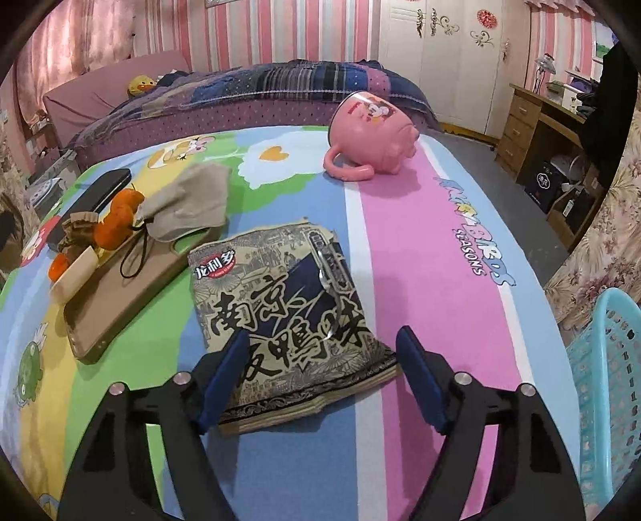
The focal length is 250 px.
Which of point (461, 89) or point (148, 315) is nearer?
point (148, 315)

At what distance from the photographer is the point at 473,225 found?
0.602 feet

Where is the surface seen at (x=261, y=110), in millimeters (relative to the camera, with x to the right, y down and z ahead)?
(-240, -607, 829)

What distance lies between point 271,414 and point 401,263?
0.389 ft

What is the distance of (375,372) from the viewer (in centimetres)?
10.5

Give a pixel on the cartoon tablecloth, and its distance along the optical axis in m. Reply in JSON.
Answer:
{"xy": [433, 249], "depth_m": 0.164}

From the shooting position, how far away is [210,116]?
841 millimetres

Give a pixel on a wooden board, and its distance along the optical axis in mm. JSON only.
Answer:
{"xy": [124, 289], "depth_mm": 138}

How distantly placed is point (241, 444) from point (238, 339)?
5.3 centimetres

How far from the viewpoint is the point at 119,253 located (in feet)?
0.522

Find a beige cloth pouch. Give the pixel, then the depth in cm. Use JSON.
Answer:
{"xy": [188, 204], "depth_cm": 16.5}

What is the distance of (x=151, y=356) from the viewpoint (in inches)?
4.37

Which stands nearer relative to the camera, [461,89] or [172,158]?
[172,158]

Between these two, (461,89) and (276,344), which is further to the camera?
(461,89)

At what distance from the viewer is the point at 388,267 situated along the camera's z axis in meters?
0.155

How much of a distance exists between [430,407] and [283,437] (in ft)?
0.218

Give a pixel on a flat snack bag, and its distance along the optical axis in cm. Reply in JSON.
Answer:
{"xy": [285, 317], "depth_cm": 11.3}

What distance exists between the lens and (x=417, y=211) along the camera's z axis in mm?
193

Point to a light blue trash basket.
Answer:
(605, 385)

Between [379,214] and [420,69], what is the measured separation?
91.14 inches

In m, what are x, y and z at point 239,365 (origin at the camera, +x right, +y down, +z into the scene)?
(-0.034, 0.042, 0.092)

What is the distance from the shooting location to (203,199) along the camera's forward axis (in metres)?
0.165

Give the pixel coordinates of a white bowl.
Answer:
[76, 273]
